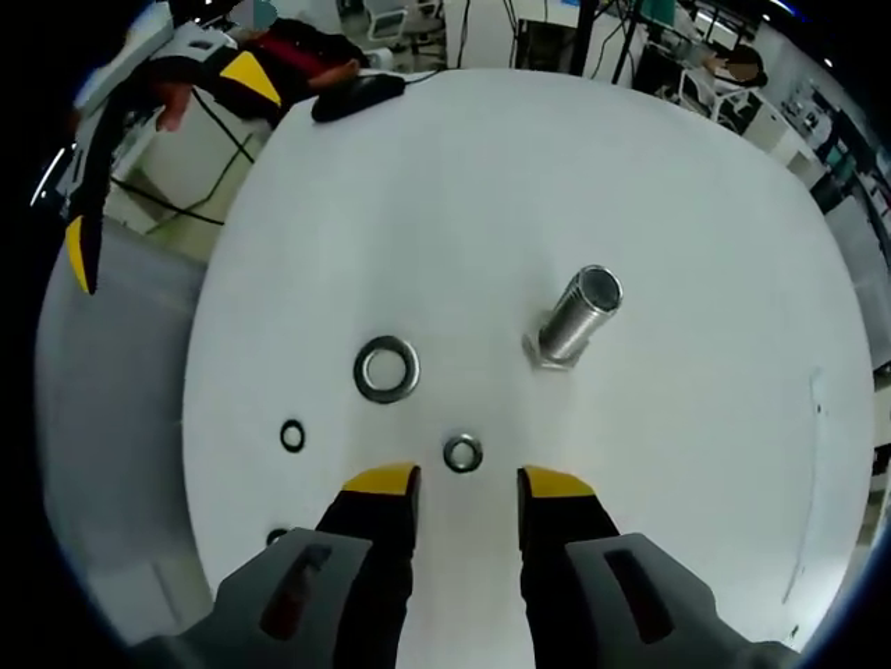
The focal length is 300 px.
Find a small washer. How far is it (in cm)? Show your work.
Pixel: (462, 439)
Opposite edges: (443, 453), (482, 453)
Size in the image = 482 − 443 = 39 px
Real size ≈ 1.9 cm
Depth = focal length × real size ÷ size in the image = 300 × 1.9 ÷ 39 = 14.6 cm
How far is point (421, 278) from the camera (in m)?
0.166
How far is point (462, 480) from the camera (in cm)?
13.2
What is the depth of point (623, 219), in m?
0.177
